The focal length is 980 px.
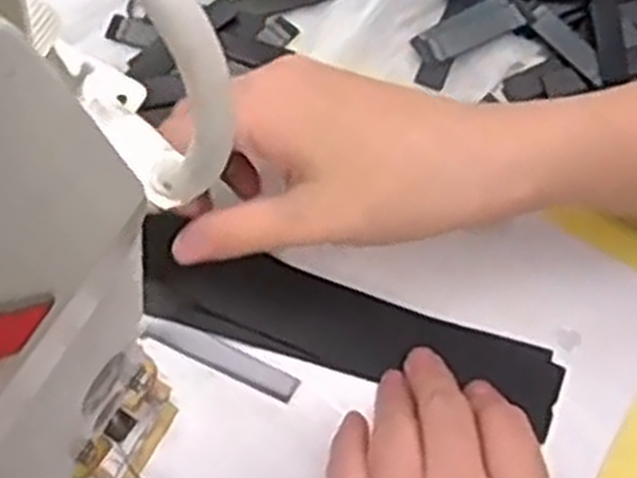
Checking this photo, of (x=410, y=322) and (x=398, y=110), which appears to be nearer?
(x=398, y=110)

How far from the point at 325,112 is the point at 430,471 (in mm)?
116

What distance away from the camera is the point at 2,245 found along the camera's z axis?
0.160 m

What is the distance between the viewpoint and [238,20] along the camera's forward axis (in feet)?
1.358

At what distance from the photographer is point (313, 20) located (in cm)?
41.4

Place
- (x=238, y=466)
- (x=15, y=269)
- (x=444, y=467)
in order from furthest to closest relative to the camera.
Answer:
(x=238, y=466) → (x=444, y=467) → (x=15, y=269)

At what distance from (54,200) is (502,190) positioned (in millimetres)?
185

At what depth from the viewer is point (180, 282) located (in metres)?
0.366

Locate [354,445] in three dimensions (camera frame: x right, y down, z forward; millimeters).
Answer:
(12, 67, 325)

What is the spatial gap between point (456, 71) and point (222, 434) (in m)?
0.174

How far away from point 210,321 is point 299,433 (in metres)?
0.053

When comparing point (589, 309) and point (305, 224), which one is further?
point (589, 309)

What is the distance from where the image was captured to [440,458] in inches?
11.91

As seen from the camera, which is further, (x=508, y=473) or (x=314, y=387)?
(x=314, y=387)

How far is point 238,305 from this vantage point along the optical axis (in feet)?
1.225

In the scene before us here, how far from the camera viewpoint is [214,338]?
1.224 feet

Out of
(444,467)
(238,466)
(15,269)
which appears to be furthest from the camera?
(238,466)

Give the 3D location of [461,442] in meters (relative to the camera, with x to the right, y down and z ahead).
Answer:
(0.044, 0.063, 0.308)

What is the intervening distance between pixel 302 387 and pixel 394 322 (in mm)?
43

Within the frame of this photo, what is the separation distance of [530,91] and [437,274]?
0.297ft

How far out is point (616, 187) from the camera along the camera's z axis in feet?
1.057

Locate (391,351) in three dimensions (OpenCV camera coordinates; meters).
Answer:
(0.028, 0.042, 0.372)

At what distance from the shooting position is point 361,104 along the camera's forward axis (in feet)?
1.042
